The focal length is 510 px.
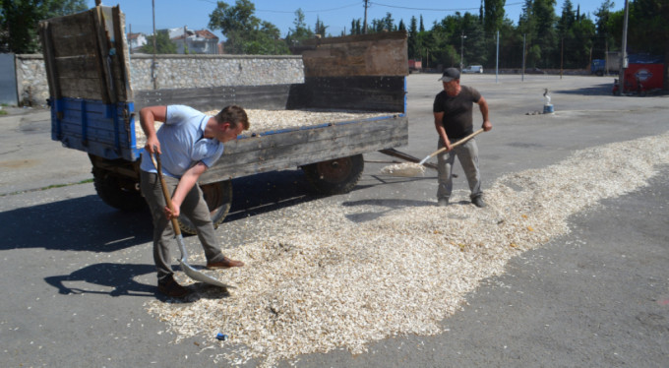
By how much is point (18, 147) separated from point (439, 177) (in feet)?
35.5

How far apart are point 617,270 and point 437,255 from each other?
1.68 metres

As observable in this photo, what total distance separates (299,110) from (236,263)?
5.05 metres

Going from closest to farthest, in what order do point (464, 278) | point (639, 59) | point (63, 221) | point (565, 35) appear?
point (464, 278)
point (63, 221)
point (639, 59)
point (565, 35)

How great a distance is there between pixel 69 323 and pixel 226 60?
22.5 metres

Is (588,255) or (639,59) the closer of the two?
(588,255)

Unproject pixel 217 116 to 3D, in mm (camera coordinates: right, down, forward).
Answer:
(-962, -556, 4242)

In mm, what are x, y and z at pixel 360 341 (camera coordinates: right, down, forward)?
(184, 1112, 3623)

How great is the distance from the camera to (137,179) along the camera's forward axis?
5738 millimetres

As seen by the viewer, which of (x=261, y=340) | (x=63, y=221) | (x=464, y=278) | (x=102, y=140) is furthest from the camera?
(x=63, y=221)

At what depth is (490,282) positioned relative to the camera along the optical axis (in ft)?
15.1

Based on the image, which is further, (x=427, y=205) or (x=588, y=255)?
(x=427, y=205)

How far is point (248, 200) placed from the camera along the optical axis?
7566 millimetres

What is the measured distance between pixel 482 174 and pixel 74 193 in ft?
22.0

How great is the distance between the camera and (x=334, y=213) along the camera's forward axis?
6.73m

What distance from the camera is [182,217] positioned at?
18.7 ft

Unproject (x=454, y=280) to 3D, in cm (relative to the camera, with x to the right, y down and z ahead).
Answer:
(106, 86, 455)

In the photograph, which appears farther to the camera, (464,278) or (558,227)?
(558,227)

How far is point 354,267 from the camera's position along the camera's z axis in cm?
466

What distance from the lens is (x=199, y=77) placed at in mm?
23859

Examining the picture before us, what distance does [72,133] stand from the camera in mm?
6102

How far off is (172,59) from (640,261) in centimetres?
2107

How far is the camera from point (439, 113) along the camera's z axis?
6.79 meters
